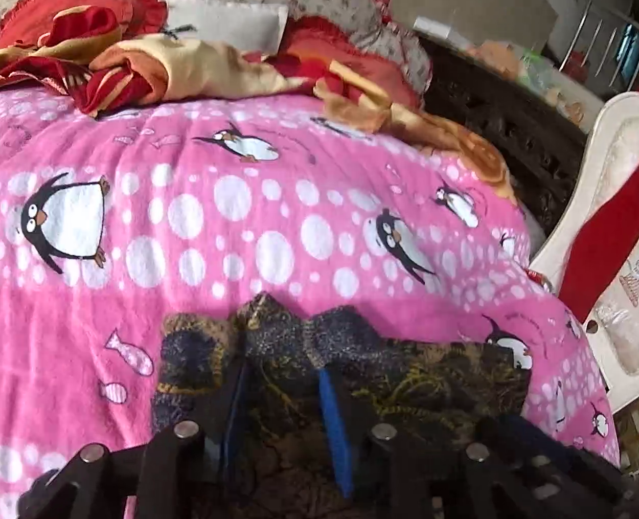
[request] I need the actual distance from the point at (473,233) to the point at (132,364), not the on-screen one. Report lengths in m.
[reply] 0.263
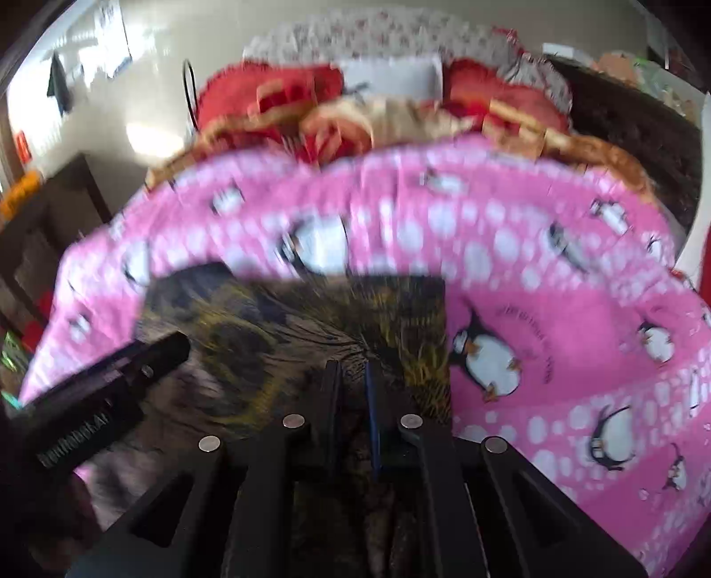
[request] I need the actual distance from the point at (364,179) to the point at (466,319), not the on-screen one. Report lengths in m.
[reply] 0.141
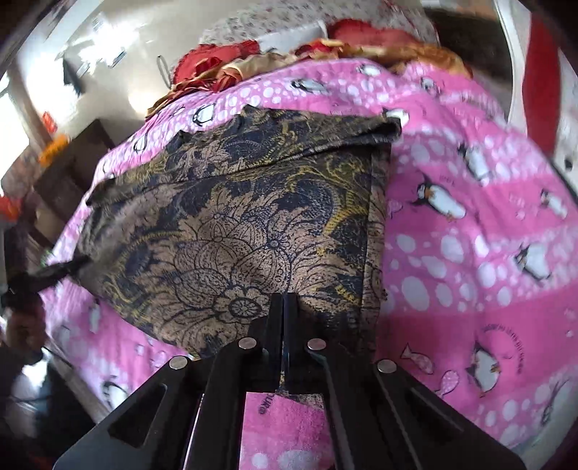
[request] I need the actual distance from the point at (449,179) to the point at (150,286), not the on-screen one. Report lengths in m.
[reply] 0.275
